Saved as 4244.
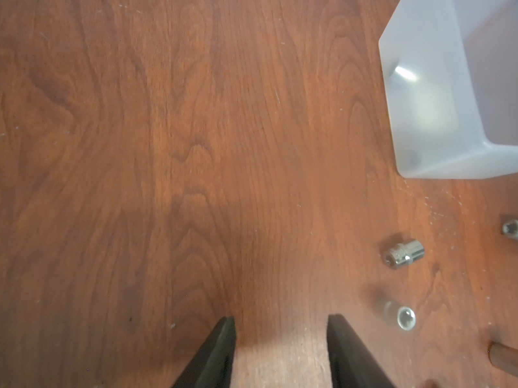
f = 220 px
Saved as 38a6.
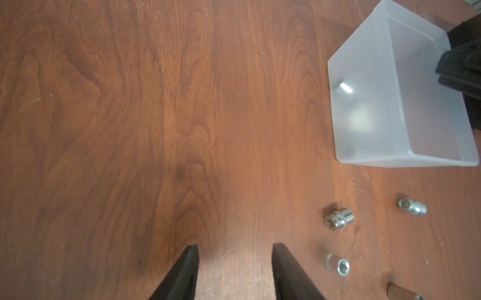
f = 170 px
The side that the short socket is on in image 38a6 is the right.
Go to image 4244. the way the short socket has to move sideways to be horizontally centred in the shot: left.
